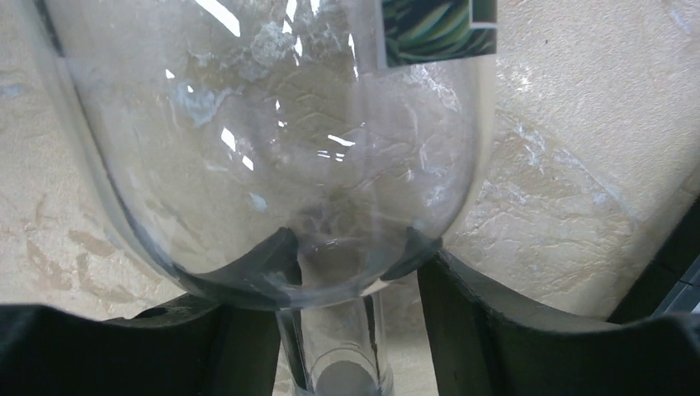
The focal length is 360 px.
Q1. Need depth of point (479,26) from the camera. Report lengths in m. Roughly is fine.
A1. roughly 0.12m

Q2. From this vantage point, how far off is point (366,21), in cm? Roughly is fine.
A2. roughly 12cm

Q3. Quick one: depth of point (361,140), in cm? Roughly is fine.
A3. roughly 13cm

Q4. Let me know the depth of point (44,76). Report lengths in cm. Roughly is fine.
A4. roughly 13cm

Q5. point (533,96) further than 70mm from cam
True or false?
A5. true

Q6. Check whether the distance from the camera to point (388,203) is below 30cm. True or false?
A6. true

